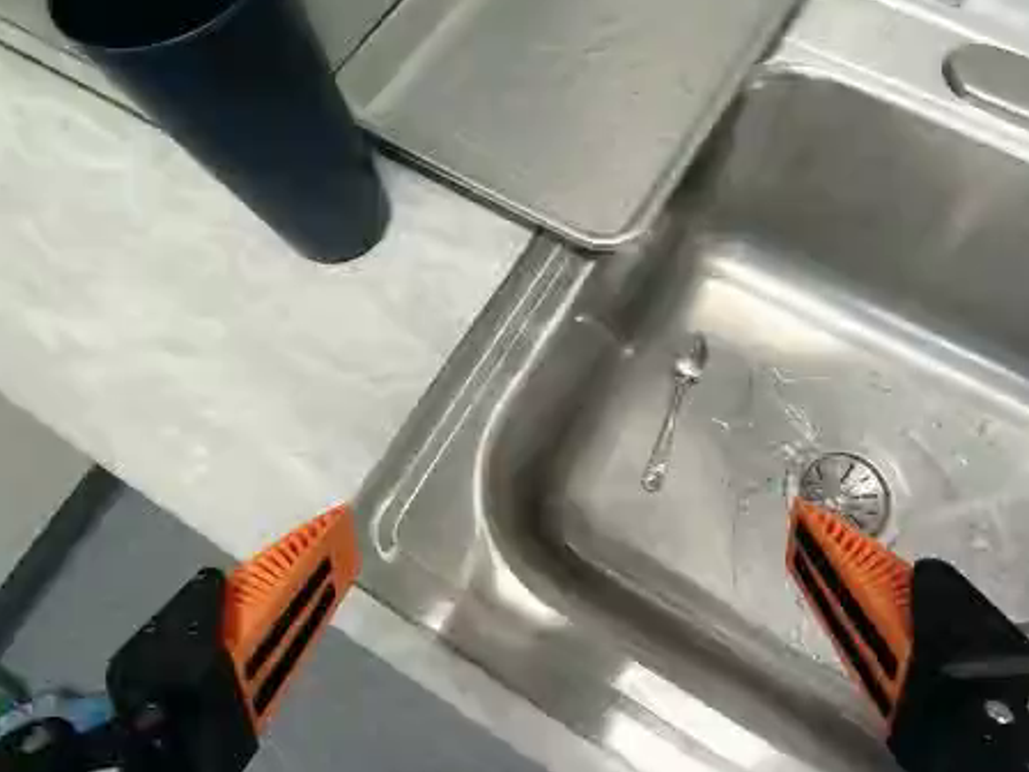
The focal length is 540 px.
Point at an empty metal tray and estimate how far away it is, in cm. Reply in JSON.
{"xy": [561, 49], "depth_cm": 38.1}
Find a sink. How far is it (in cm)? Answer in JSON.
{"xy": [915, 274], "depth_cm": 45.8}
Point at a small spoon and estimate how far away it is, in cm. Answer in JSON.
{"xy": [676, 414], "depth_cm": 51.1}
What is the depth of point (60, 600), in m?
1.106
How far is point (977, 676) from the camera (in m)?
0.108
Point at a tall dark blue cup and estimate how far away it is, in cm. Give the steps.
Pixel: (242, 76)
Opposite edges: (176, 139), (306, 9)
Size in pixels = sqrt((306 - 176)**2 + (139 - 9)**2) = 184 px
Real size ~ 7.7 cm
Depth = focal length * real size / size in pixels = 540 * 7.7 / 184 = 22.6 cm
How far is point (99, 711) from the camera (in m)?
1.031
